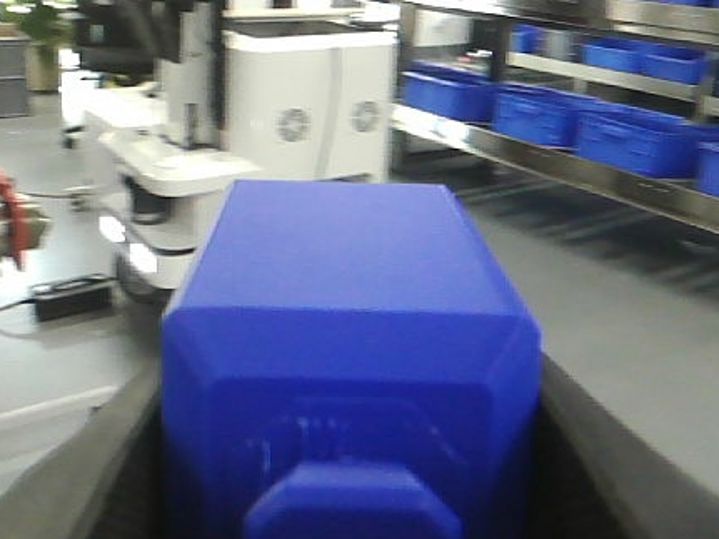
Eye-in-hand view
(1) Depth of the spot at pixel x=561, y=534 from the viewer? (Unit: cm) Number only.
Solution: 9.4
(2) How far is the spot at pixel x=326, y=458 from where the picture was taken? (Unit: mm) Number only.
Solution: 92
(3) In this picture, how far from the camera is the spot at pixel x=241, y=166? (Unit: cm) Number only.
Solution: 207.7
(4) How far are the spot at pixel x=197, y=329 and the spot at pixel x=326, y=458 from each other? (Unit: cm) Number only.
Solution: 2.0
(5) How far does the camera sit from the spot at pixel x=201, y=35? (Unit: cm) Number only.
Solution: 201.1
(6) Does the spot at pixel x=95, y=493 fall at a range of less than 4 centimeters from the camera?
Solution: nope
